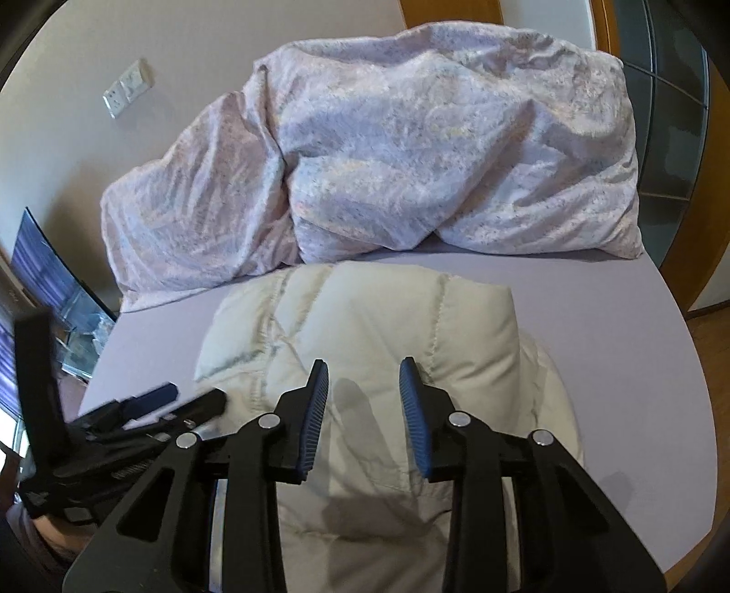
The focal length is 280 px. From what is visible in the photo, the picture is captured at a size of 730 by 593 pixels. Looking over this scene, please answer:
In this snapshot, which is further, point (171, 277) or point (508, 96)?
point (171, 277)

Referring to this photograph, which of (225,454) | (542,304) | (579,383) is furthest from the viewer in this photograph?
(542,304)

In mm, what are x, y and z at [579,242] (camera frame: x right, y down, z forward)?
(303, -76, 305)

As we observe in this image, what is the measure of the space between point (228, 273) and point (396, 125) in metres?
0.35

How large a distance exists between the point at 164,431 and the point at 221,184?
404mm

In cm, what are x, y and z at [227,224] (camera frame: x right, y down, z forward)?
(-22.7, -12.0, 42.1)

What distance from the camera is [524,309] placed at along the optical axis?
0.30 m

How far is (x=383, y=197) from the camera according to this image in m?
0.34

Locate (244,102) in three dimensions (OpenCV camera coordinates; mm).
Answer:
(-187, -304, 336)

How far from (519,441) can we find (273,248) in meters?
0.43

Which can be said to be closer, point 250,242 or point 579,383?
point 579,383

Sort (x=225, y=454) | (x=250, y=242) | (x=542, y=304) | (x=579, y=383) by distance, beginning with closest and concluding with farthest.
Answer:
1. (x=225, y=454)
2. (x=579, y=383)
3. (x=542, y=304)
4. (x=250, y=242)

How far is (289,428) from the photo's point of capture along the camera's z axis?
7.5cm

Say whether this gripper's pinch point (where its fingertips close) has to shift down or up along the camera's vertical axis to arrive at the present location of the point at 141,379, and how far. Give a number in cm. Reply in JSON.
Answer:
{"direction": "down", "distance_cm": 9.3}

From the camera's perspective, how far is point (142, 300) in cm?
50.1

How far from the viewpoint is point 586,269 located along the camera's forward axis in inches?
12.32

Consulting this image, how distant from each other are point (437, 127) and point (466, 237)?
0.504ft

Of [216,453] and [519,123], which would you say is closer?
[216,453]

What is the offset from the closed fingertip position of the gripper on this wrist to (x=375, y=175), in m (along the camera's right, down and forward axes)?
(0.014, -0.191, 0.209)

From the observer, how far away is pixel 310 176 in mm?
362

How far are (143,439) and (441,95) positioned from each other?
38.9 cm

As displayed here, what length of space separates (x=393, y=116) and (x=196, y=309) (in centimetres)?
45.7

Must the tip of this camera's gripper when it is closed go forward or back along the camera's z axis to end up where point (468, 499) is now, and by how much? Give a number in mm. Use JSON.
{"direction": "back", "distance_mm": 83}

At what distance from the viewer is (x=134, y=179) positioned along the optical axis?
0.39 metres

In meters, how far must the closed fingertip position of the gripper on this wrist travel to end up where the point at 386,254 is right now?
0.31

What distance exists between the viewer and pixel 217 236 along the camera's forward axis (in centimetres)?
42.9

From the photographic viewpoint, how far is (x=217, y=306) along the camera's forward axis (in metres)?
0.44
